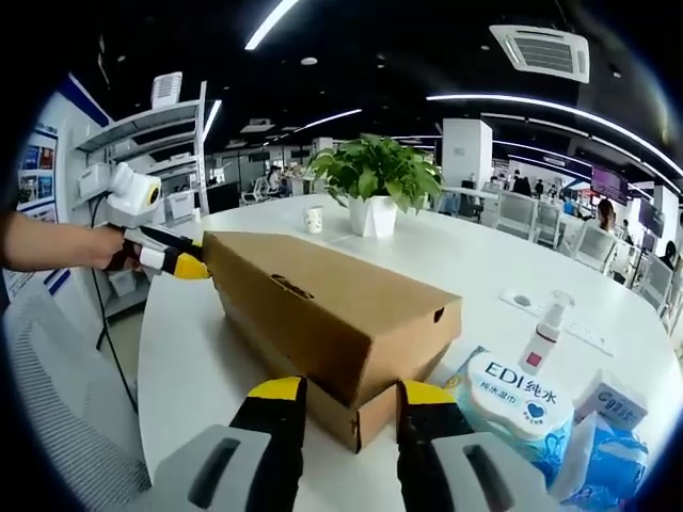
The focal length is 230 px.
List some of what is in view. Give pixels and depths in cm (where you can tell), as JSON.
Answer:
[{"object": "round EDI wipes pack", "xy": [518, 400], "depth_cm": 11.5}, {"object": "spray bottle", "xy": [542, 325], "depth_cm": 15.7}, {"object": "tissue pack", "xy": [614, 408]}, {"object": "box", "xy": [320, 304], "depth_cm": 10.7}, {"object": "grey chair", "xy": [53, 416]}]

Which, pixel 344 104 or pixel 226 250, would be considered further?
pixel 344 104

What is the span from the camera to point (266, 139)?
545.7 centimetres

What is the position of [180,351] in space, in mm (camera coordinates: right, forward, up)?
(-240, 238, -106)

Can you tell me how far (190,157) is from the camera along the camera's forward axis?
1.418 metres

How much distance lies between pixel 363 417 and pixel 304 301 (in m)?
0.078

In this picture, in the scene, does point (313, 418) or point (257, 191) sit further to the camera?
point (257, 191)

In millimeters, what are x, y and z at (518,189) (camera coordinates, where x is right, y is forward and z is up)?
(1796, 1810, 937)

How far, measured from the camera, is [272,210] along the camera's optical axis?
1137 millimetres

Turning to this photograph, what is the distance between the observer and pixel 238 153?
5.326 m

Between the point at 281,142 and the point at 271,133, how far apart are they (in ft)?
1.388

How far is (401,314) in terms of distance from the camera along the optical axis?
11.5 centimetres

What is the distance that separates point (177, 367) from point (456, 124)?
6.335 m

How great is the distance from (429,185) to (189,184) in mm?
6339

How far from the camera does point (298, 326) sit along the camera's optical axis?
0.113 metres

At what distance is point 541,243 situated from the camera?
6.525 ft

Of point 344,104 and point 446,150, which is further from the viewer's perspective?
point 446,150

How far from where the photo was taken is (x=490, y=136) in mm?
4269
